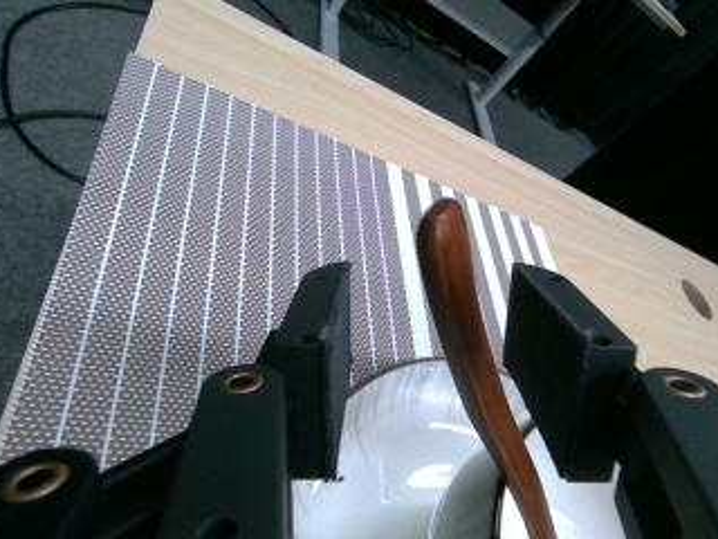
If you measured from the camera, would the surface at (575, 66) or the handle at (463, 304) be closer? The handle at (463, 304)
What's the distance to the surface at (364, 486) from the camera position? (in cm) 18.0cm
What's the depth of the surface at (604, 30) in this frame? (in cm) 220.1cm
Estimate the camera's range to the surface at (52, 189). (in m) 0.926m
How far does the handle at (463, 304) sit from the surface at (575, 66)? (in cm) 270.9cm
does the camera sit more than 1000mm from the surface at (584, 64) Yes
